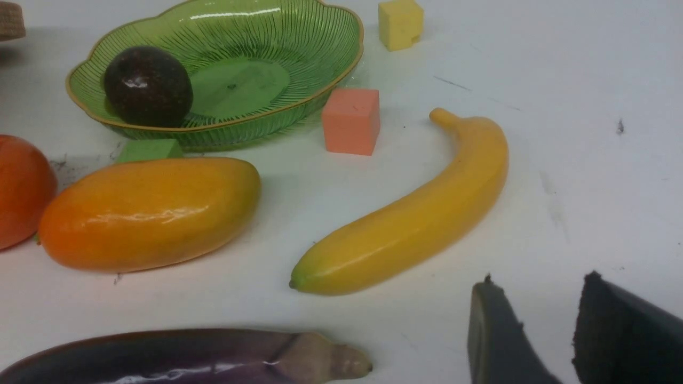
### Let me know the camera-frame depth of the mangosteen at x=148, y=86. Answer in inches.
14

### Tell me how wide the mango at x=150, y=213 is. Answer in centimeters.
6

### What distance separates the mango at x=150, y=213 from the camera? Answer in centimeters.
26

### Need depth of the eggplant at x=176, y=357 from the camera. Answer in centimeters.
21

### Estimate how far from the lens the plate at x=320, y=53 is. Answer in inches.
18

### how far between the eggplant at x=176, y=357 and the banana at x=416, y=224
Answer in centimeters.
13

